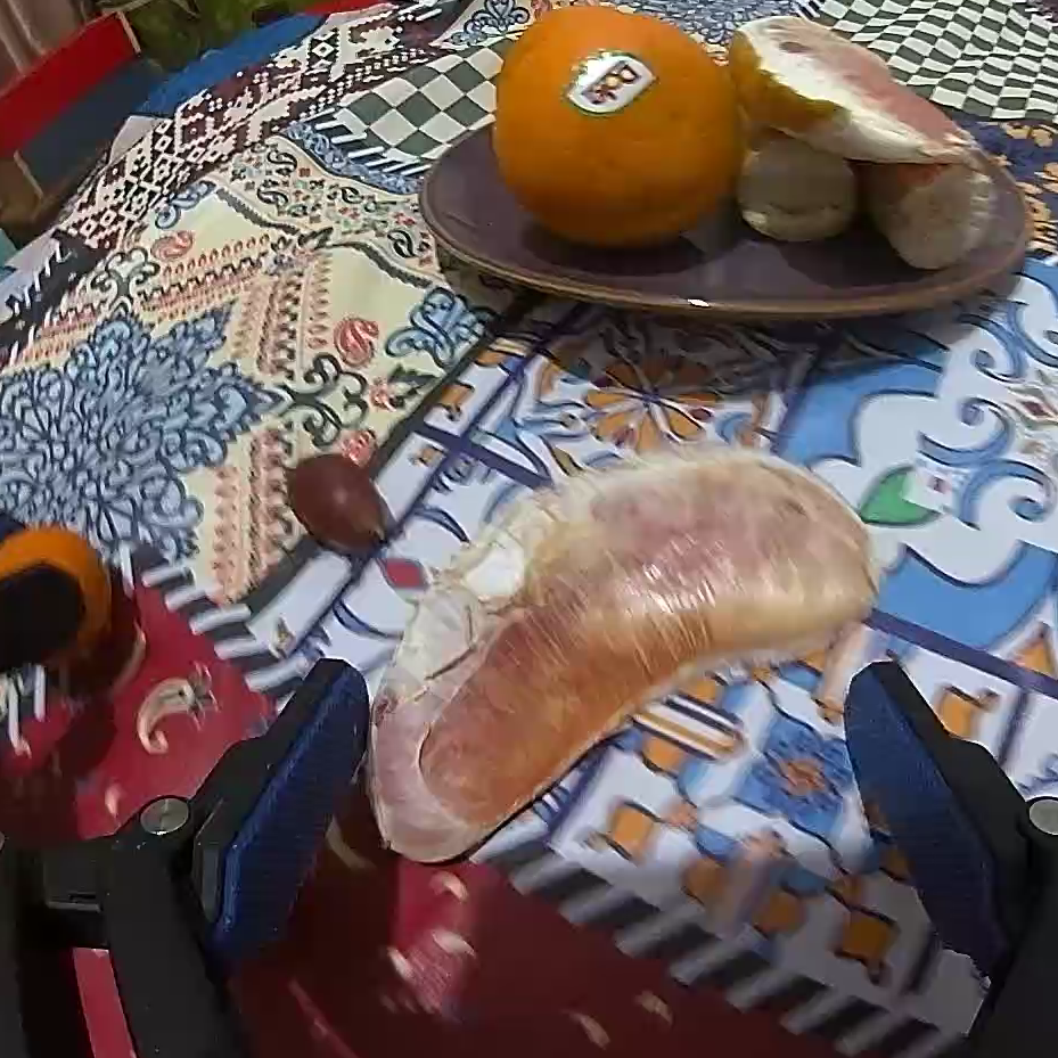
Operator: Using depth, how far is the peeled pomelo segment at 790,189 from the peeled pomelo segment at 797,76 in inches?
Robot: 1.5
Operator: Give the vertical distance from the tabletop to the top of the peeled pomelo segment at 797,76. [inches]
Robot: 2.2
